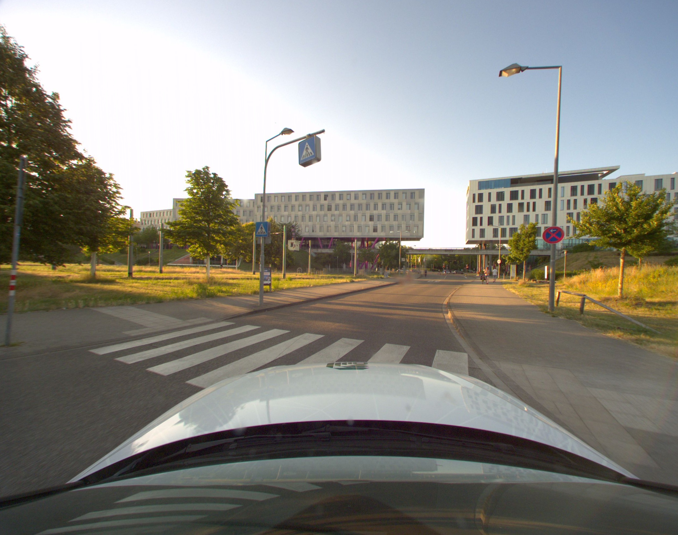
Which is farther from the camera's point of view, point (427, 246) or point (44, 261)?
point (427, 246)

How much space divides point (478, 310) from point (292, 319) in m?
6.13

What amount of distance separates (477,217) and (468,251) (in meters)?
15.8

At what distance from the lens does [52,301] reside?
9.07 meters

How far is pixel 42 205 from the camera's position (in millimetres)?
9949

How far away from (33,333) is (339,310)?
752 centimetres

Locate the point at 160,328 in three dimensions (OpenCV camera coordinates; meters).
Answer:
(-4.57, 1.54, 6.33)

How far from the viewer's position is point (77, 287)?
45.0ft

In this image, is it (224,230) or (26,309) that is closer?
(26,309)

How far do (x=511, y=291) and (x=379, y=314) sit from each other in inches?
489

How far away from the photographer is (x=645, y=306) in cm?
998

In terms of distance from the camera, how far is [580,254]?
49.6 meters

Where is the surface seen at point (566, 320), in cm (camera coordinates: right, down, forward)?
(606, 146, 691)

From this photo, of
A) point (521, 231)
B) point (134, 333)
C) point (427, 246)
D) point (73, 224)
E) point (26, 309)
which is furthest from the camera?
point (427, 246)

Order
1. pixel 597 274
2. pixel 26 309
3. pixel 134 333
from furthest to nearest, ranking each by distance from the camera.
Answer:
pixel 597 274 > pixel 26 309 > pixel 134 333

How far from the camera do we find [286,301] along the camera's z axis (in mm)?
10931

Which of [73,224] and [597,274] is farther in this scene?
[597,274]

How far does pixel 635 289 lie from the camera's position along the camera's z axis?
13229 mm

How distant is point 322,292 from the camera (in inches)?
585

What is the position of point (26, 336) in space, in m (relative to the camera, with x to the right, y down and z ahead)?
(-6.58, 1.44, 5.27)

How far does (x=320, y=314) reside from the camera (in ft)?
27.8

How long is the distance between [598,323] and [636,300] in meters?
7.07

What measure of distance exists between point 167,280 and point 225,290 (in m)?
11.0
